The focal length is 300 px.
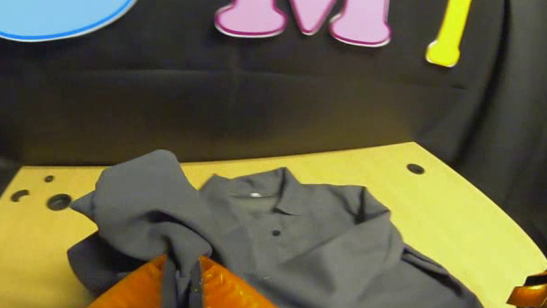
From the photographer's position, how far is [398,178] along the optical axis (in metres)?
0.683

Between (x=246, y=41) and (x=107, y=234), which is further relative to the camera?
(x=246, y=41)

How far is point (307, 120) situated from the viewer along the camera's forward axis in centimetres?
62.7

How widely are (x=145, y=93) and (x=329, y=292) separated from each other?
465 mm

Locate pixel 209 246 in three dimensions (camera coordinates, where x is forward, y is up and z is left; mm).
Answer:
(147, -57, 31)

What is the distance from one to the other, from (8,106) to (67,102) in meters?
0.125

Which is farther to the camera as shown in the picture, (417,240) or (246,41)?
(417,240)

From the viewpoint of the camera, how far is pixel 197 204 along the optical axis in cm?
16.0

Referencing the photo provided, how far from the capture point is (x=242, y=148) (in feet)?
2.063

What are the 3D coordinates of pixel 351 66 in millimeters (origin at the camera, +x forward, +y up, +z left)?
(556, 190, -168)

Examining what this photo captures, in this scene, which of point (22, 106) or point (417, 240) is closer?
point (22, 106)

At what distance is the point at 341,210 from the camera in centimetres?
55.9

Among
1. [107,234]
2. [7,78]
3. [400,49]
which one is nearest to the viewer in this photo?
[107,234]

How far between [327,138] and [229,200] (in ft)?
0.980

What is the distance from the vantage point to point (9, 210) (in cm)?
36.4

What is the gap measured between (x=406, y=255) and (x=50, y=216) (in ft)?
2.077

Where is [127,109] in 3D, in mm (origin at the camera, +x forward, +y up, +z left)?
(461, 88, 254)

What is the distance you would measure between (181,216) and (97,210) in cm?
4.7

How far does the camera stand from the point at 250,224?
19.67 inches

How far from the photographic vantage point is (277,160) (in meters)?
0.683

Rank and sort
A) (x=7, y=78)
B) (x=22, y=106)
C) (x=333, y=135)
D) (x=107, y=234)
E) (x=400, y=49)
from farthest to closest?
(x=333, y=135) > (x=400, y=49) > (x=22, y=106) > (x=7, y=78) > (x=107, y=234)

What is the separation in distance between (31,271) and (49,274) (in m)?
0.032

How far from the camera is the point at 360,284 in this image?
408 millimetres
